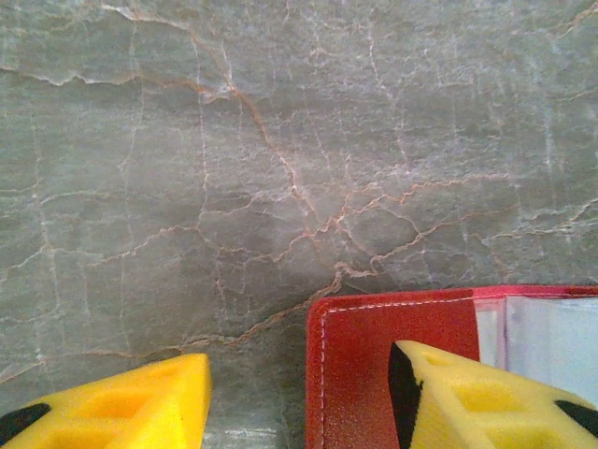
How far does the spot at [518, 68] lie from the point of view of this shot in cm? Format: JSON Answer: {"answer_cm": 12.9}
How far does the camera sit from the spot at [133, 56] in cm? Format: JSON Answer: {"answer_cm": 10.6}
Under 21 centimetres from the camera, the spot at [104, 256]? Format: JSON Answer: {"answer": true}
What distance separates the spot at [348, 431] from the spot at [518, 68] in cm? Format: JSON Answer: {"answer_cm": 13.6}
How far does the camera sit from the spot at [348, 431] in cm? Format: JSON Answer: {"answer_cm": 11.3}
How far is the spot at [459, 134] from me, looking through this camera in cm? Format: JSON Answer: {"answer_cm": 12.5}
